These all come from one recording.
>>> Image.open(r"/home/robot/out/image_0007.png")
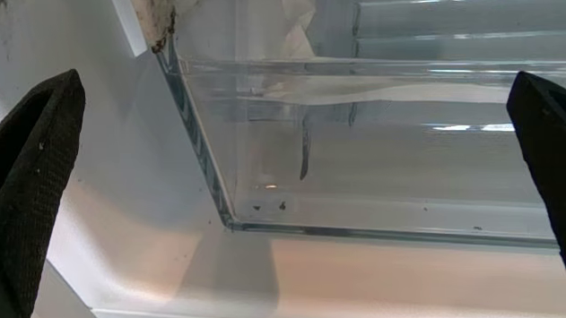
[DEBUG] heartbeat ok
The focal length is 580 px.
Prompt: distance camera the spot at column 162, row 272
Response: The spot at column 162, row 272 sits about 241 millimetres away.

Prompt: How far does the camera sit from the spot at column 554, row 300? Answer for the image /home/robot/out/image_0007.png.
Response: Maybe 214 millimetres.

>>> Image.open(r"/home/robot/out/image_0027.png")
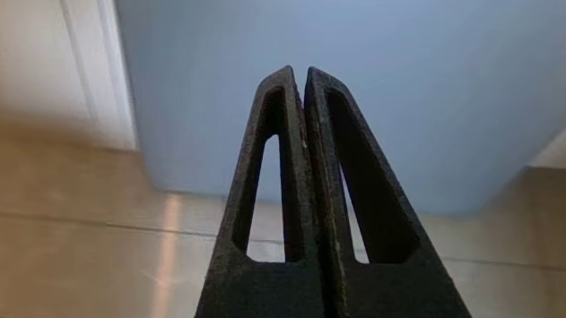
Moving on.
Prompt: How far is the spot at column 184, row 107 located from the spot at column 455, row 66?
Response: 374 millimetres or so.

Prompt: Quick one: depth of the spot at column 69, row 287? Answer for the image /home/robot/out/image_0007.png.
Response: Depth: 233 millimetres.

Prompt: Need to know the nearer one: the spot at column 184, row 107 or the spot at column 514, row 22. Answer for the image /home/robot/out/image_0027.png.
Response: The spot at column 514, row 22.

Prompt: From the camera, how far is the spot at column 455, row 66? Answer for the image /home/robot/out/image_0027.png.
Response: Somewhere near 735 millimetres.

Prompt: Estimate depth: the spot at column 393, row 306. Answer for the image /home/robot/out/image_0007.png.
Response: Maybe 219 millimetres.

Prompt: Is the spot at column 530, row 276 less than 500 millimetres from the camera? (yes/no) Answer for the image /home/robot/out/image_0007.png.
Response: yes

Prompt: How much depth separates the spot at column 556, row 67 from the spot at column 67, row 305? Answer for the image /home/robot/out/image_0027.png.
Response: Something like 277 millimetres.

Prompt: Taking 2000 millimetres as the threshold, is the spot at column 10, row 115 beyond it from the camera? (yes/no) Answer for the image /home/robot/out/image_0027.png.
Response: no

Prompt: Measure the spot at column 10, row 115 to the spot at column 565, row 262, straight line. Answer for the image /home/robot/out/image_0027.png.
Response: Around 1071 millimetres.

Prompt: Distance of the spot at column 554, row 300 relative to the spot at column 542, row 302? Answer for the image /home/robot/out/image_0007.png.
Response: That's roughly 4 millimetres.

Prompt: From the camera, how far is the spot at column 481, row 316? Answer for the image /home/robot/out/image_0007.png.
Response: Close to 215 millimetres.

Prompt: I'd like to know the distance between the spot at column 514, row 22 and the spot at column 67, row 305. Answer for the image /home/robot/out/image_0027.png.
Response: Roughly 823 millimetres in a straight line.

